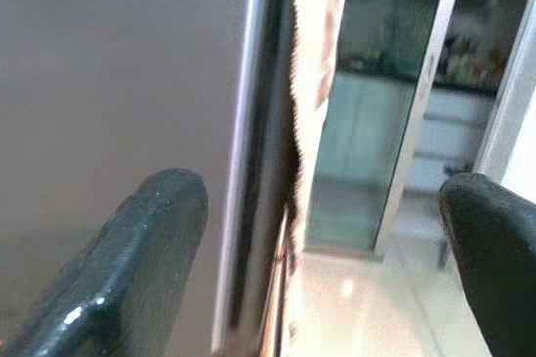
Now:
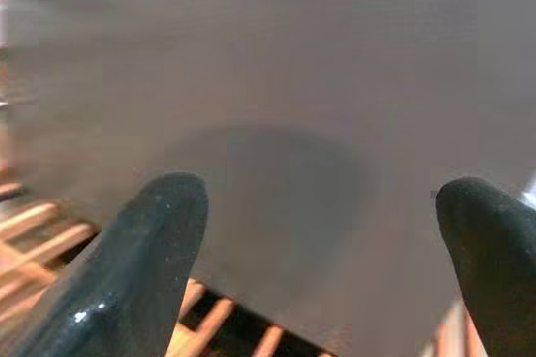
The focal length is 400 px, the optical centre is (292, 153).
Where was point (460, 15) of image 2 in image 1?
[131, 80]
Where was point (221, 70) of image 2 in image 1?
out of view
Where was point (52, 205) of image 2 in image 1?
out of view
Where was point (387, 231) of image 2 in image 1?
hidden
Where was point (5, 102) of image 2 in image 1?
out of view
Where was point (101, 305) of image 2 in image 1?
on the gripper
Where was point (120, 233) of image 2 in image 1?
on the gripper
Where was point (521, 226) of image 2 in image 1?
on the gripper
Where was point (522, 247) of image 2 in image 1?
on the gripper
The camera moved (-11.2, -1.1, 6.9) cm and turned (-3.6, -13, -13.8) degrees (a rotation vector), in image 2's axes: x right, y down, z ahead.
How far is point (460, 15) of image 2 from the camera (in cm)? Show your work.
In image 1: (131, 80)
Lens distortion: small
Without the rotation = (131, 80) rotated by (3.6, 13, 13.8) degrees = (250, 34)
Shift in x = 250 − 460 = -210 px
Pixels from centre = 250 − 292 = -42 px
Depth = (focal length × move right − pixels from centre × move ahead) ÷ shift = (400 × (-11.2) − (-42) × 6.9) ÷ (-210) = (-4480 − (-289.8)) ÷ (-210) = -4190.2 ÷ (-210) = 20.0 cm
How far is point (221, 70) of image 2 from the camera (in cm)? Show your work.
In image 1: out of view, so can't triangulate
Depth ≈ 25.3 cm
